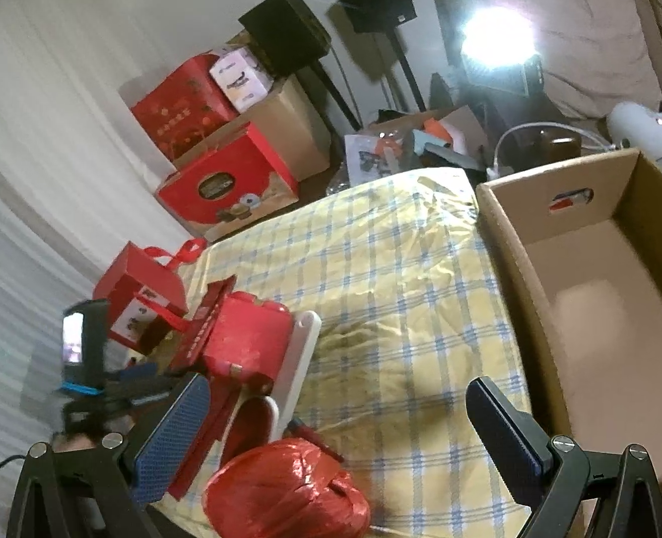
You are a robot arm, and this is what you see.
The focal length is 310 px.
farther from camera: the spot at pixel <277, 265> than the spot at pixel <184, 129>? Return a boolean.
False

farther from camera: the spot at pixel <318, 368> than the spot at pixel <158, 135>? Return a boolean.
False

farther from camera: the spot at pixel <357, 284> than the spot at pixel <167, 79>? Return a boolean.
False

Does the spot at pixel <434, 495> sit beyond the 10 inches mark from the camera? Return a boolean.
False

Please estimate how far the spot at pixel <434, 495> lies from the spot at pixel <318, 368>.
Approximately 6.3 inches.

